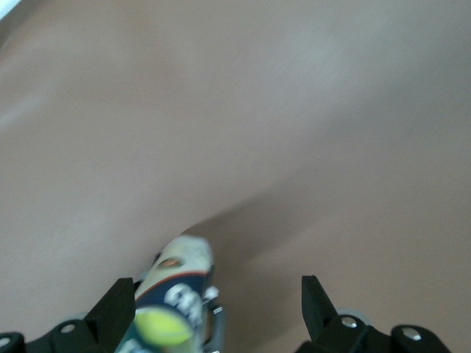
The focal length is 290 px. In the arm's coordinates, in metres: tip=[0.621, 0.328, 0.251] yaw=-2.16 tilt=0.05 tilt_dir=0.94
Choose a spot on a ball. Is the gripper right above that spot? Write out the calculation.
Ball: pixel (162, 327)
Going straight down, the gripper lands at: (236, 199)
Gap right in the picture ≈ -0.053 m
Gap up in the picture ≈ -0.068 m
Picture right, in the arm's axes = (cos(yaw), sin(yaw)) = (cos(-2.16), sin(-2.16)) = (-0.556, -0.831)
Picture up, in the arm's axes = (-sin(yaw), cos(yaw)) = (0.831, -0.556)
Move = gap right × picture right + gap up × picture up = -0.053 × (-0.556, -0.831) + (-0.068) × (0.831, -0.556) = (-0.027, 0.082) m
Goal = tip + move = (0.621, 0.328) + (-0.027, 0.082) = (0.594, 0.410) m
Length of the move = √((-0.027)² + 0.082²) = 0.086 m
Lined up (within 0.02 m)? 0.086 ≥ 0.02, so no
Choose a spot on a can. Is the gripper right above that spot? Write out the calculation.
Can: pixel (183, 276)
Going straight down, the gripper lands at: (236, 199)
Gap right in the picture ≈ -0.049 m
Gap up in the picture ≈ -0.053 m
Picture right, in the arm's axes = (cos(yaw), sin(yaw)) = (cos(-2.16), sin(-2.16)) = (-0.556, -0.831)
Picture up, in the arm's axes = (-sin(yaw), cos(yaw)) = (0.831, -0.556)
Move = gap right × picture right + gap up × picture up = -0.049 × (-0.556, -0.831) + (-0.053) × (0.831, -0.556) = (-0.017, 0.070) m
Goal = tip + move = (0.621, 0.328) + (-0.017, 0.070) = (0.604, 0.398) m
Length of the move = √((-0.017)² + 0.070²) = 0.072 m
Lined up (within 0.02 m)? 0.072 ≥ 0.02, so no
